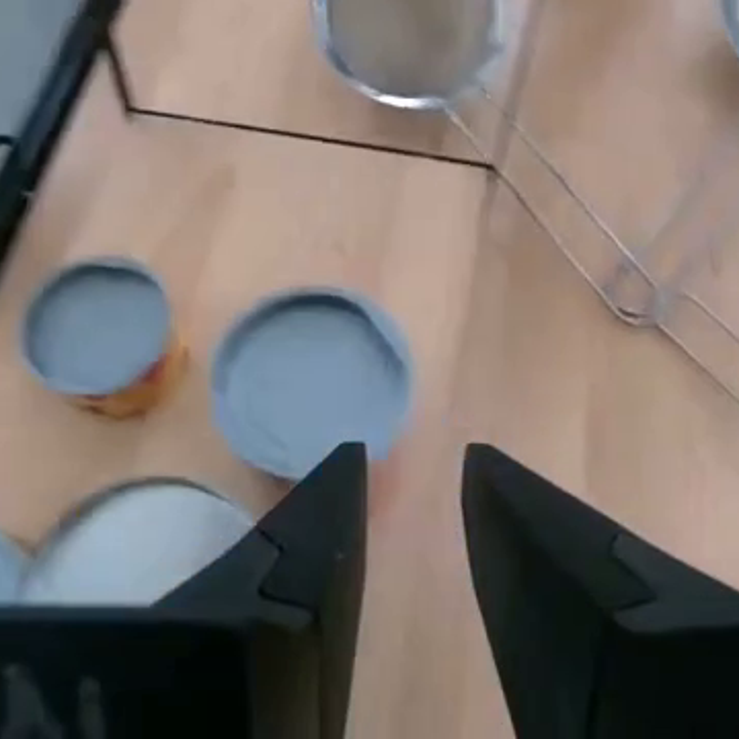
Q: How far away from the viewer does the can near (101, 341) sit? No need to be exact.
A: 11 inches
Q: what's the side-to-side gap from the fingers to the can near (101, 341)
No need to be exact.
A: left: 5 inches
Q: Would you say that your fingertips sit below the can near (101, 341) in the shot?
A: yes
